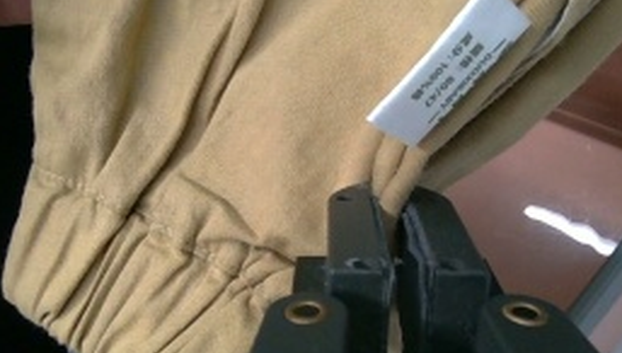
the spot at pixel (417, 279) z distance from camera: 7.9 cm
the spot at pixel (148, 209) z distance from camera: 15.9 cm
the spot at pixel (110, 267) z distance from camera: 16.5 cm
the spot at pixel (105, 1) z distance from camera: 13.9 cm
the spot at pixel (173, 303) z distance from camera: 15.0 cm
